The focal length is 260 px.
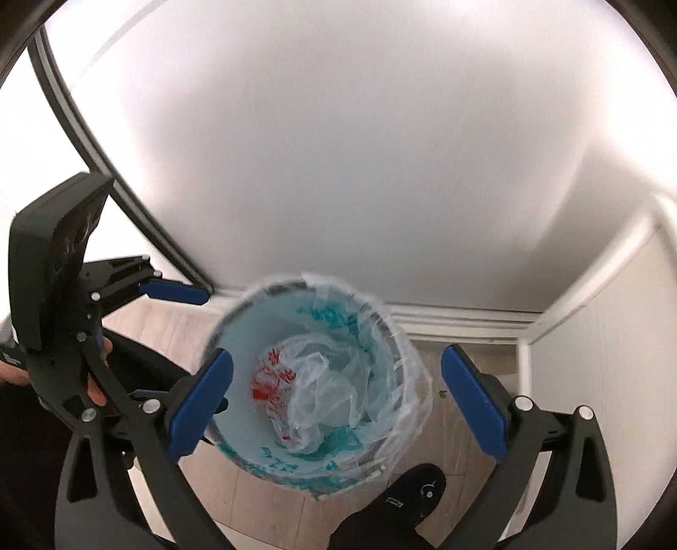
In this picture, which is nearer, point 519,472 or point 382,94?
point 519,472

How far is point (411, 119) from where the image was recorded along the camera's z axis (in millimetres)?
216

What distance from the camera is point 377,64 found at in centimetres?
16.5

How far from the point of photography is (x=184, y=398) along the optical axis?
0.226 ft

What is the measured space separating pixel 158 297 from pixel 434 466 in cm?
58.8

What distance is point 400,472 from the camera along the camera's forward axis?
1.462 ft

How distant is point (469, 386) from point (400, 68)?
0.800ft

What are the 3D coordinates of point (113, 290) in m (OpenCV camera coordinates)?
(-0.147, 0.004, 0.124)

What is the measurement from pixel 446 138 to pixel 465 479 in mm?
650

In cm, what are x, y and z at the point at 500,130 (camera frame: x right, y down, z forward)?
(17.6, -16.7, 20.3)

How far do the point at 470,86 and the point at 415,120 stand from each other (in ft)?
0.231

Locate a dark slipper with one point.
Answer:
(406, 495)

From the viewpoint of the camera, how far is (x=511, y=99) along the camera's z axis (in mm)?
166

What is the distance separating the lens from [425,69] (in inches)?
6.36

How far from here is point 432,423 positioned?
0.485 m

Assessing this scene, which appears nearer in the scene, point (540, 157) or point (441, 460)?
point (540, 157)

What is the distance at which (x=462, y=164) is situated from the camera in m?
0.258

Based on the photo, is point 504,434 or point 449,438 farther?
point 449,438
